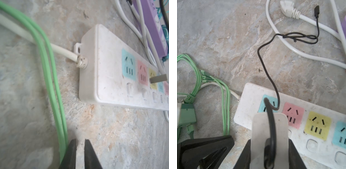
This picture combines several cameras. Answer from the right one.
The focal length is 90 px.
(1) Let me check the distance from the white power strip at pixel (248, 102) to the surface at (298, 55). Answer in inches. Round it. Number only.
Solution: 6
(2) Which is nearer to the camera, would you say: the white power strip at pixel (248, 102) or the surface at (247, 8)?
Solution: white power strip at pixel (248, 102)
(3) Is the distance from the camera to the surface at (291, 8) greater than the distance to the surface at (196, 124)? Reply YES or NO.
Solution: NO
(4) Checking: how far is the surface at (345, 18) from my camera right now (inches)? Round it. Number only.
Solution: 6
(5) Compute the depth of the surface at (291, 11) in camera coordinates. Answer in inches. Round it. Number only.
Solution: 8
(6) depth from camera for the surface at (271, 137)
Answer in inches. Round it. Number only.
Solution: 3
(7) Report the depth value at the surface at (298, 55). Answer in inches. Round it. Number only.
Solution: 8
